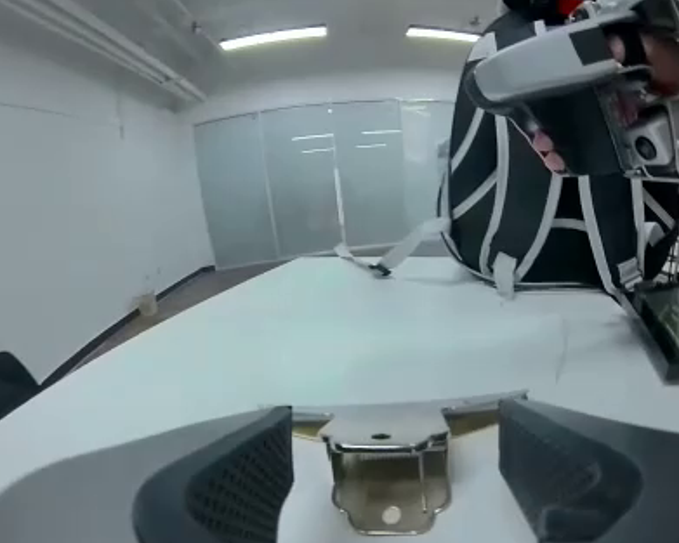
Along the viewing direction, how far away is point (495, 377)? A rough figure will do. 16 centimeters
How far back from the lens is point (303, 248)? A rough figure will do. 431 centimeters
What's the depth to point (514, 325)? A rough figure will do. 22 centimeters
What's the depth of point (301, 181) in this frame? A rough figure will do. 405 centimeters
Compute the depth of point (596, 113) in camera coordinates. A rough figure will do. 11 centimeters
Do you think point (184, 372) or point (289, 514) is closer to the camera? Point (289, 514)
